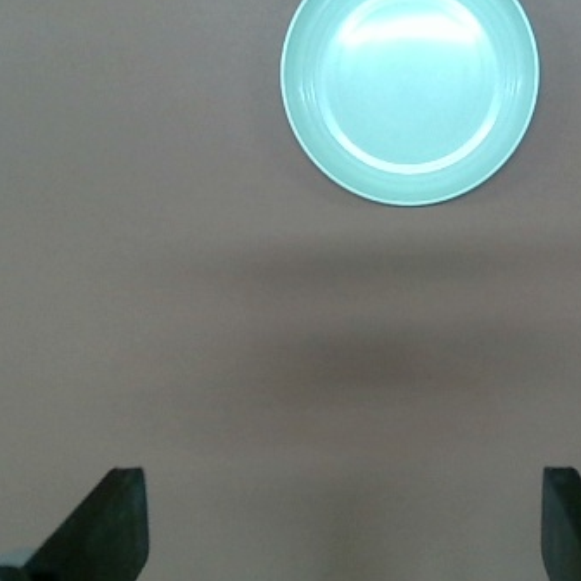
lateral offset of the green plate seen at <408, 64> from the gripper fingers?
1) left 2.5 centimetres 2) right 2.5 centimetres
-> 2
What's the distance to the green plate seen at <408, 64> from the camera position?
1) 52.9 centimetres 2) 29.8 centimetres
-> 1
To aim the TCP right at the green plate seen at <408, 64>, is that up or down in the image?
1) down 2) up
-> 2
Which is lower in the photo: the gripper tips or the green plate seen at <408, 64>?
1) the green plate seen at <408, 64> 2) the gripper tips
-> 2
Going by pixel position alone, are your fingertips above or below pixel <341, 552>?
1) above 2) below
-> 1
